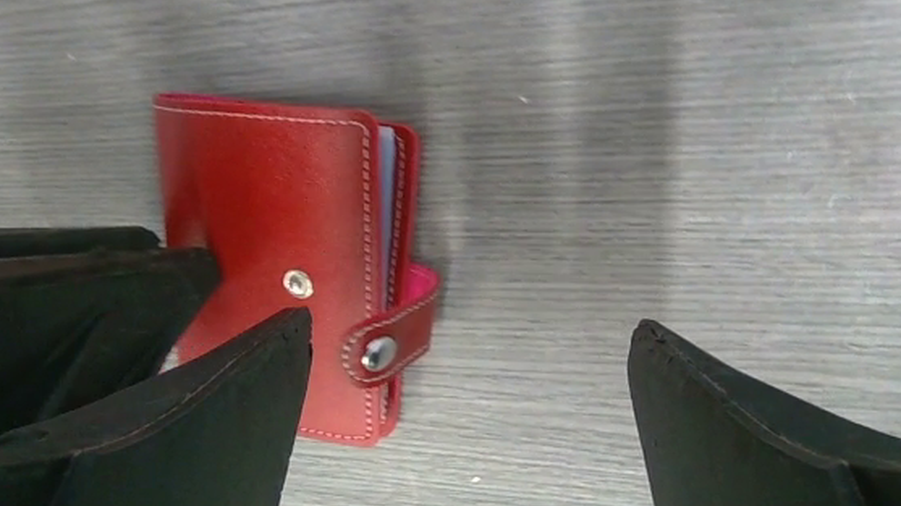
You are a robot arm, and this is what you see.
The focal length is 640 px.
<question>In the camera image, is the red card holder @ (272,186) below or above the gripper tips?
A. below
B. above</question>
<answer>B.</answer>
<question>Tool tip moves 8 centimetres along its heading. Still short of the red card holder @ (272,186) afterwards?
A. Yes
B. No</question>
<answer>B.</answer>
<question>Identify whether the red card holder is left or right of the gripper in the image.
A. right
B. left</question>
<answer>B.</answer>
